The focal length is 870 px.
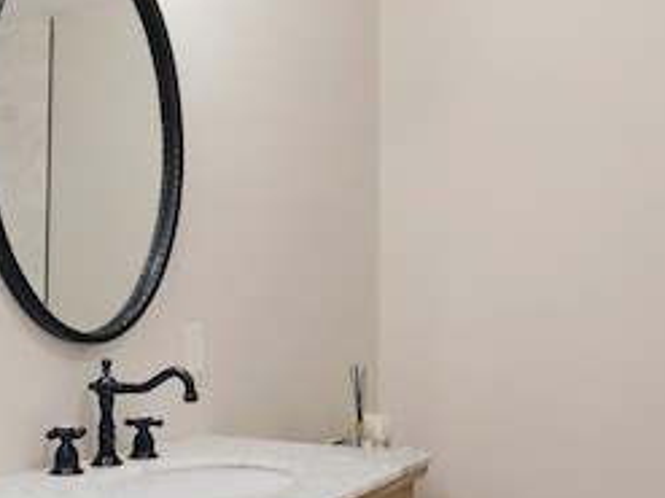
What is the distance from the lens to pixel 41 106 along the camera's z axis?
5.71 feet

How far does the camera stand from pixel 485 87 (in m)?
3.03

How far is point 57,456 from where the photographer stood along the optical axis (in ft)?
5.28

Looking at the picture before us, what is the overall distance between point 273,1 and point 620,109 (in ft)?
3.78

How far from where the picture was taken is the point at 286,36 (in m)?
2.62

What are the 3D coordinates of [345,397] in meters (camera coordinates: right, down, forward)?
(0.05, 0.50, 2.87)

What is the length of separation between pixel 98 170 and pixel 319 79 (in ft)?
3.55

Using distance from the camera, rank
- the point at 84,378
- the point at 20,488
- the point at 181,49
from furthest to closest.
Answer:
the point at 181,49
the point at 84,378
the point at 20,488

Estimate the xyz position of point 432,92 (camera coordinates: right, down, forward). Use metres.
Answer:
(0.35, -0.54, 3.11)

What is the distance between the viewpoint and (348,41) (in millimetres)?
2995

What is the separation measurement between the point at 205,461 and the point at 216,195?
29.2 inches

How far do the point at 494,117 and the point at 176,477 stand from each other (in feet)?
5.83

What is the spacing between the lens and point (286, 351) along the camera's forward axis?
2518 mm

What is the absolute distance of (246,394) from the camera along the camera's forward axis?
2.32 metres

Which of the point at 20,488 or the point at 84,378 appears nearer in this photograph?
the point at 20,488

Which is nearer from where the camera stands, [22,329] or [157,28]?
[22,329]

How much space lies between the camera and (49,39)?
1769 millimetres

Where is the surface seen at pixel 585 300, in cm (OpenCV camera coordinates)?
(83, 17, 282)

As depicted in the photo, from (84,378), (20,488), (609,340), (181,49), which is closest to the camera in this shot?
(20,488)

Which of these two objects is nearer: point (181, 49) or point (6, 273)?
point (6, 273)

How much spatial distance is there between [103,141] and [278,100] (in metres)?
0.77

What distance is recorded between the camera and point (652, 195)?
2760 millimetres

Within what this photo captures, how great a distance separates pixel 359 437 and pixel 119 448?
1.03 meters
